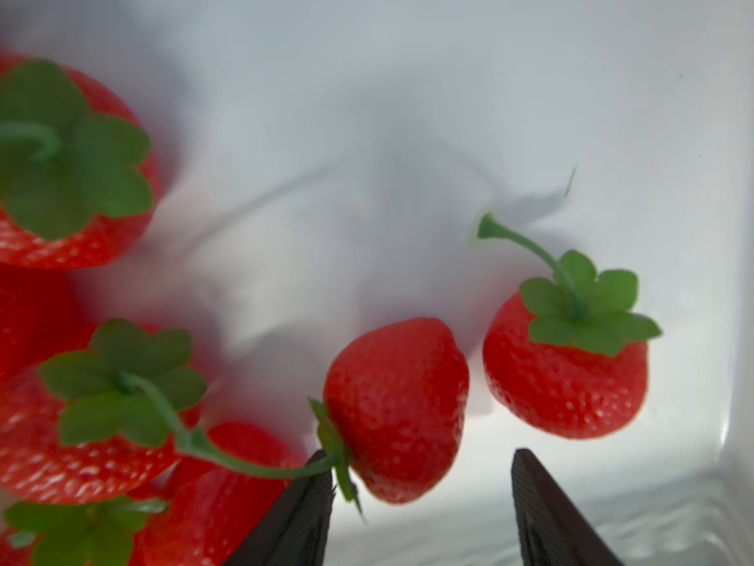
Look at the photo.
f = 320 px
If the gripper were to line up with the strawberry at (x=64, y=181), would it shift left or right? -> left
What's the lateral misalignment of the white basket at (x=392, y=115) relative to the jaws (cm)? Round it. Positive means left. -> +1
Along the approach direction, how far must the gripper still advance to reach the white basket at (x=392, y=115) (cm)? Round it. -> 3
